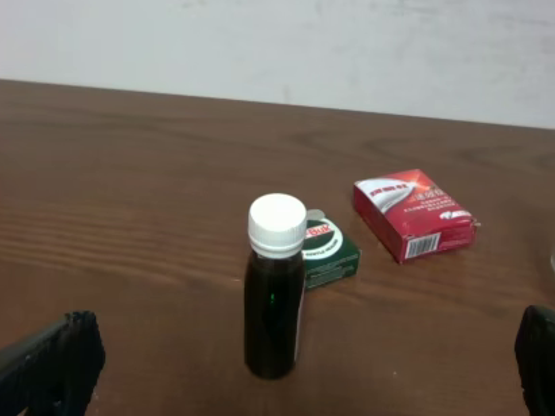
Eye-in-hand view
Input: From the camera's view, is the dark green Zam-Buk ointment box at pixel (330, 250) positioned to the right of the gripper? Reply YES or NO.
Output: YES
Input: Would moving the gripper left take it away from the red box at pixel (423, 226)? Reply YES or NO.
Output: YES
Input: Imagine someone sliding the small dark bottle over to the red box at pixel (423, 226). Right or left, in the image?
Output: right
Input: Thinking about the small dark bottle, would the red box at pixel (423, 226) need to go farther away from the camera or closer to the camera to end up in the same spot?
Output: closer
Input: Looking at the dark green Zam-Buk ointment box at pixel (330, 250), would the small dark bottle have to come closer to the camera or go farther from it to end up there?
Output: farther
